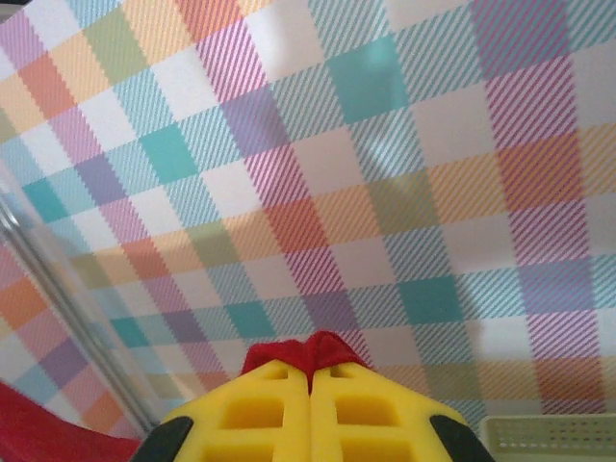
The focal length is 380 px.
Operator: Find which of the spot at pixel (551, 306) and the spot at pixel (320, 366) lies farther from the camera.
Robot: the spot at pixel (551, 306)
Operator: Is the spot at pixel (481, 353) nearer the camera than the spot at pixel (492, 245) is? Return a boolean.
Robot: false
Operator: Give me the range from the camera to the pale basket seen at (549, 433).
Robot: about 59.8 cm
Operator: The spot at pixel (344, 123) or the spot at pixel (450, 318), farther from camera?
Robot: the spot at pixel (450, 318)
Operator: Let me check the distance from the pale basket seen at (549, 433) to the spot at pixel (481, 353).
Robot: about 15.8 cm
